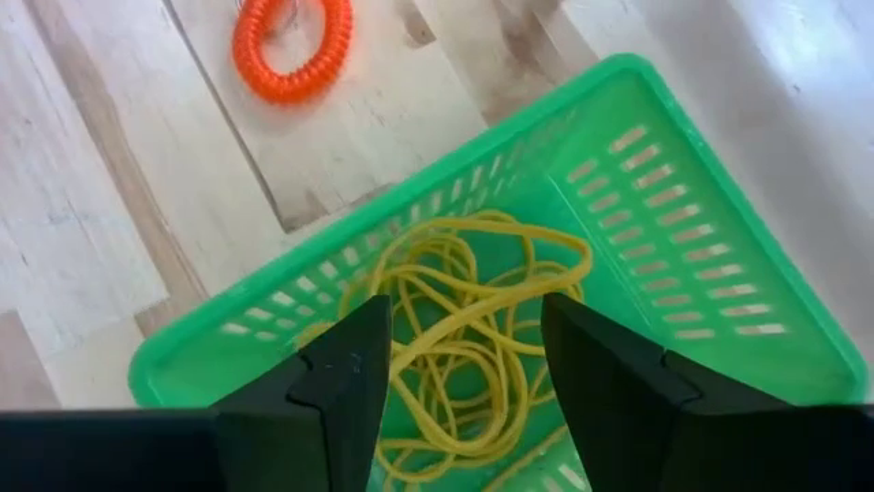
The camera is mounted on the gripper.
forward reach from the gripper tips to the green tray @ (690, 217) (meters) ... 0.033
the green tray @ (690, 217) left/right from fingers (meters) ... 0.067 right
